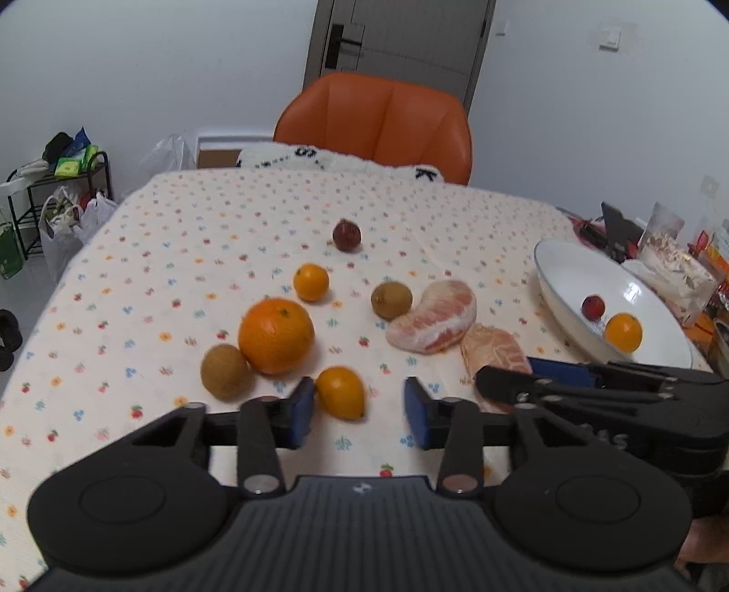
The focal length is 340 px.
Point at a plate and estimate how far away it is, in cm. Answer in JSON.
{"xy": [573, 272], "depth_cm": 31.8}
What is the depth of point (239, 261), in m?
0.26
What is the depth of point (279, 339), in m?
0.16
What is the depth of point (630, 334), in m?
0.22
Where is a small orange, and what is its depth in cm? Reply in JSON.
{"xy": [277, 329], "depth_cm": 16.3}
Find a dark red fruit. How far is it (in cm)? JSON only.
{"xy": [593, 305], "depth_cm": 26.2}
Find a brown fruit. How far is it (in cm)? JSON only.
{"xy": [391, 298], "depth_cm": 22.0}
